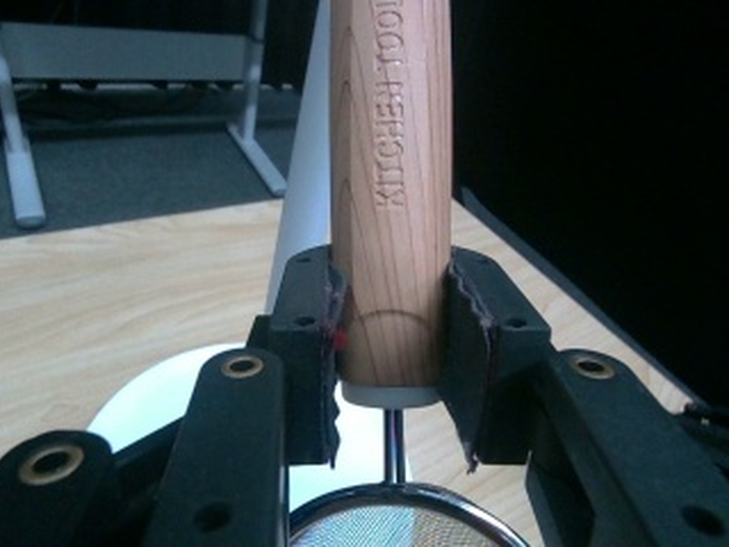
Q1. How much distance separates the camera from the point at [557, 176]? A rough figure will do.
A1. Approx. 51 inches

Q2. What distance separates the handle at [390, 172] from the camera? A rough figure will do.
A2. Approx. 4 inches

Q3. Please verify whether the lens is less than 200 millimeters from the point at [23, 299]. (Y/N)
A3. N

